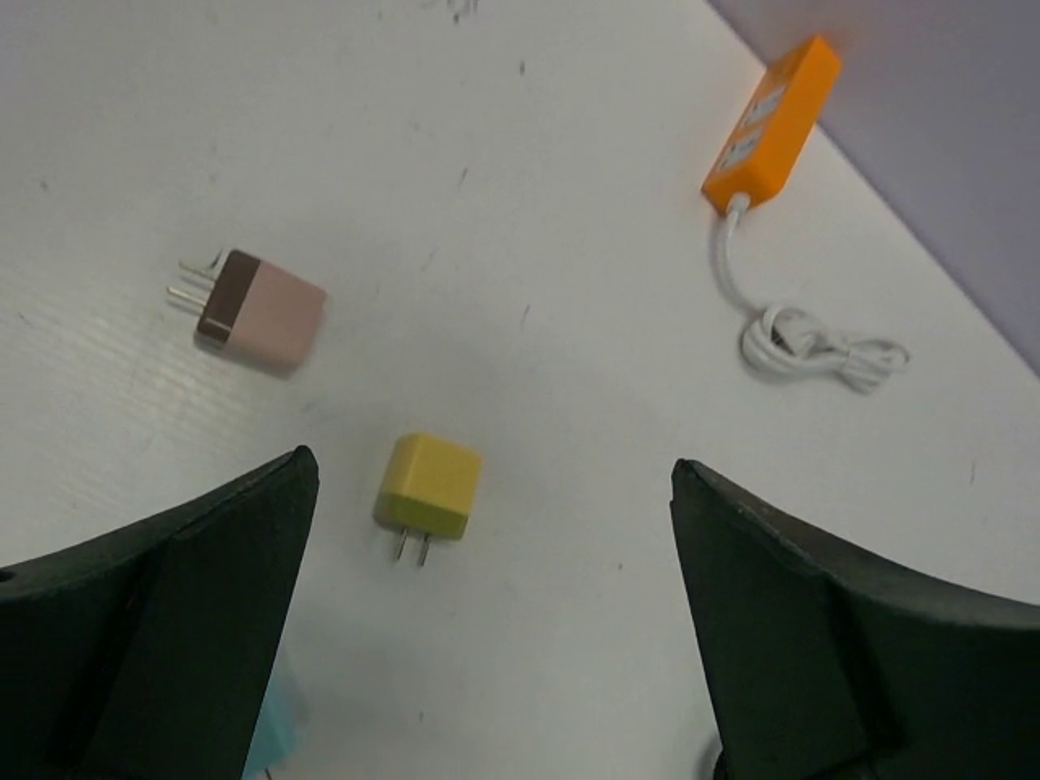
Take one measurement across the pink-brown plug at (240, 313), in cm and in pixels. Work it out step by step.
Real size ≈ 4.2 cm
Opposite edges: (226, 348), (262, 261)
Size in pixels = √((262 − 226)² + (348 − 261)²) = 94 px
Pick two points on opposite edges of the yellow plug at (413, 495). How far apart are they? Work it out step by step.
Real size ≈ 4.5 cm
Opposite edges: (380, 484), (468, 513)
Size in pixels = √((468 − 380)² + (513 − 484)²) = 93 px
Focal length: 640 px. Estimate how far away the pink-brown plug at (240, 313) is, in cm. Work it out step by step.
Distance from the camera = focal length × real size ÷ size in pixels = 640 × 4.2 ÷ 94 = 28.6 cm
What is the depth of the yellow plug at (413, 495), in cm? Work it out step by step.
Distance from the camera = focal length × real size ÷ size in pixels = 640 × 4.5 ÷ 93 = 31.0 cm
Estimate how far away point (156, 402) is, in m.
0.275
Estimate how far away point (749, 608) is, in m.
0.099
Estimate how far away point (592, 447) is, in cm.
38.7
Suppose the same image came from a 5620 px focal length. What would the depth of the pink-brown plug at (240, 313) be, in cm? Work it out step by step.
Distance from the camera = focal length × real size ÷ size in pixels = 5620 × 4.2 ÷ 94 = 251.1 cm
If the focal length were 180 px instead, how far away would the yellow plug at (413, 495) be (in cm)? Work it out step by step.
Distance from the camera = focal length × real size ÷ size in pixels = 180 × 4.5 ÷ 93 = 8.7 cm
